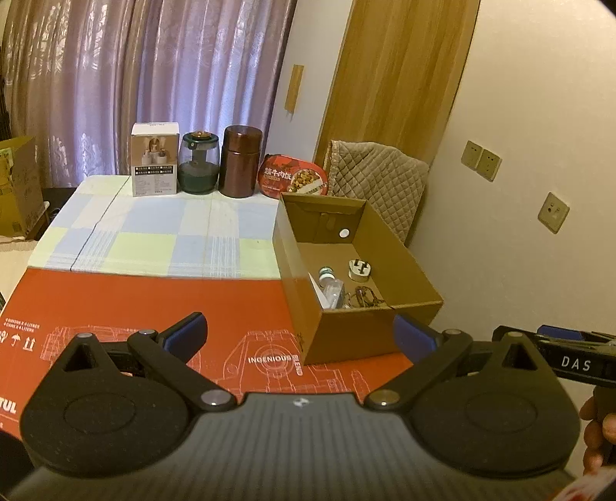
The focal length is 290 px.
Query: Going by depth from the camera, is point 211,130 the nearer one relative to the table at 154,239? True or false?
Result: false
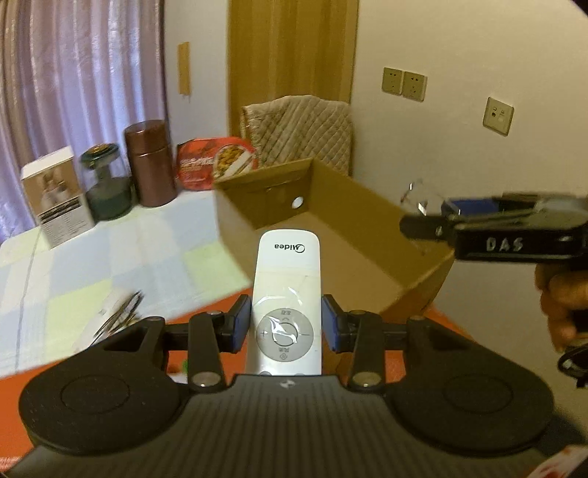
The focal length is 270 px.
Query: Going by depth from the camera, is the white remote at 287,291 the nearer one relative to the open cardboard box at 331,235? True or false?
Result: true
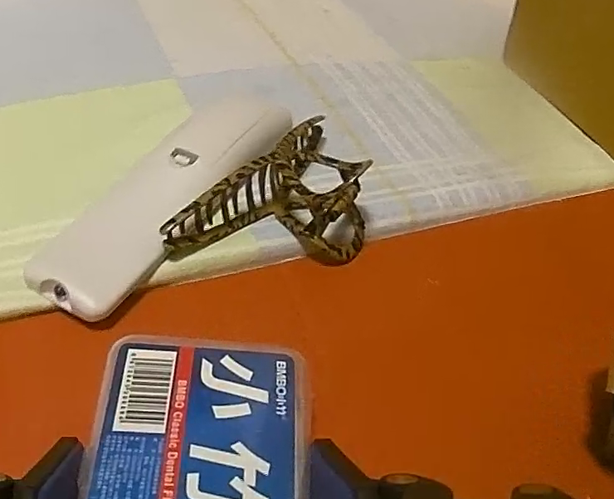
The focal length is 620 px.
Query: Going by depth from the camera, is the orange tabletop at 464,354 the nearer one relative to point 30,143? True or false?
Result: true
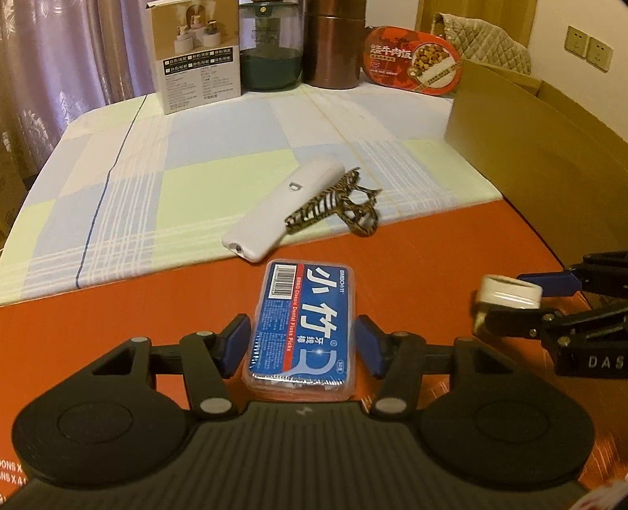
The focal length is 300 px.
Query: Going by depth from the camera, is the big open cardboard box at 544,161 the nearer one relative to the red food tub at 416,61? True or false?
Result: true
